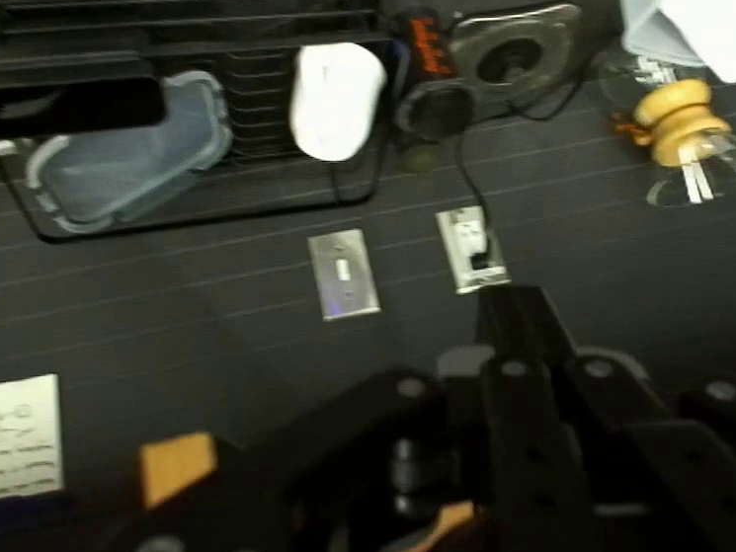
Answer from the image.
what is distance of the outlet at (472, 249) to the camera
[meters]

approximately 0.917 meters

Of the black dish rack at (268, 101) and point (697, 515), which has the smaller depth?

point (697, 515)

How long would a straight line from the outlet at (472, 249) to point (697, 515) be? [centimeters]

approximately 84.1 centimeters

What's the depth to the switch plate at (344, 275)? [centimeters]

approximately 89.6 centimeters

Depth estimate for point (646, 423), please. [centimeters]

approximately 10.7 centimeters

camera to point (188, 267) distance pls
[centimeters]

approximately 88.9 centimeters

